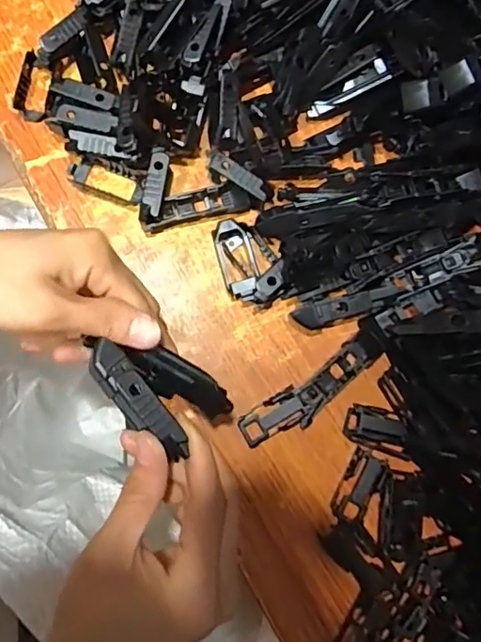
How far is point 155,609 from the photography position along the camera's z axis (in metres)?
0.232

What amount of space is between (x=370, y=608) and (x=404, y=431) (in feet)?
0.318

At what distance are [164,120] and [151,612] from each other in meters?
0.258

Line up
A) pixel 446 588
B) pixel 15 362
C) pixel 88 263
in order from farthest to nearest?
1. pixel 15 362
2. pixel 446 588
3. pixel 88 263

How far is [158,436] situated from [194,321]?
0.099 meters

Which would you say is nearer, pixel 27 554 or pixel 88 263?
pixel 88 263

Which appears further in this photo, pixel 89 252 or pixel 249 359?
pixel 249 359

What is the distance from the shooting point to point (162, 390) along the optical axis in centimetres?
26.9

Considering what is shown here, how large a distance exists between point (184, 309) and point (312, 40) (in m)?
0.189

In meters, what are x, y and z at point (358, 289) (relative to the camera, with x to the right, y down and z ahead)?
(0.069, -0.021, 0.327)

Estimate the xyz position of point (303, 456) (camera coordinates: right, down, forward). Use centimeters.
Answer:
(3.6, 7.7, 33.7)

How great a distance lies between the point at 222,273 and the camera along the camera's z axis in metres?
0.339

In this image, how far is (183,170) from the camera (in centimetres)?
34.7

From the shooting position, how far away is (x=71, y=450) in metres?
0.516

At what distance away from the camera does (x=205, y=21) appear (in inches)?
12.52

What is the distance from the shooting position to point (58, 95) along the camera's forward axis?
321 mm

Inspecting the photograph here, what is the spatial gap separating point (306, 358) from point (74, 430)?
28.6 cm

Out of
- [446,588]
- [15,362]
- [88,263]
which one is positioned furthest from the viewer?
[15,362]

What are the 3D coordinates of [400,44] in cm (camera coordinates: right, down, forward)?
(9.8, -17.0, 32.1)

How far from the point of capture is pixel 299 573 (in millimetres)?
330

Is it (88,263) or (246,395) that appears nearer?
(88,263)

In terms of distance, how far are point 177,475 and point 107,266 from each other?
11.1cm

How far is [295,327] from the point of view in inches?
13.58
